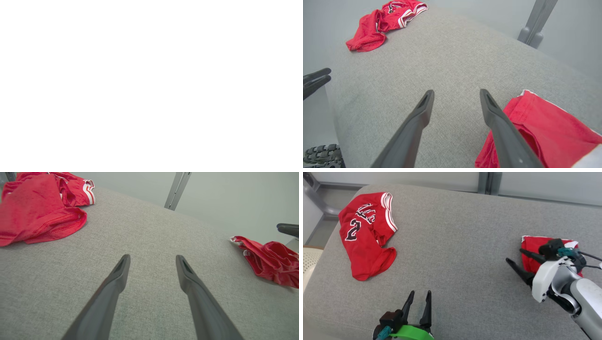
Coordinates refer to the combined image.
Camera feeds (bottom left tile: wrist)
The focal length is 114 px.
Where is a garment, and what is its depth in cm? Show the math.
Location: (268, 262)
Endpoints: (262, 277), (269, 241)
Size in the image = √((269 − 262)² + (277 − 241)²) = 37 px
Actual size ≈ 8.1 cm
Distance from the camera = focal length × actual size / size in the image = 114 × 8.1 / 37 = 25.0 cm
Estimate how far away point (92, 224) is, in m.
0.228
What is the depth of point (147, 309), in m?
0.152
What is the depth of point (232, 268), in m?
0.249
